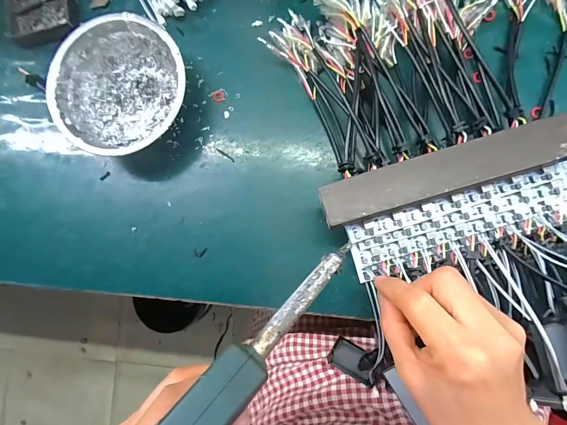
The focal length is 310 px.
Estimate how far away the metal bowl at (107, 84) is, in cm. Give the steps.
Edges: (115, 13), (115, 156)
Actual size ≈ 13.5 cm
Size in pixels = 156 - 13 = 143 px
Depth = focal length × actual size / size in pixels = 310 × 13.5 / 143 = 29.3 cm
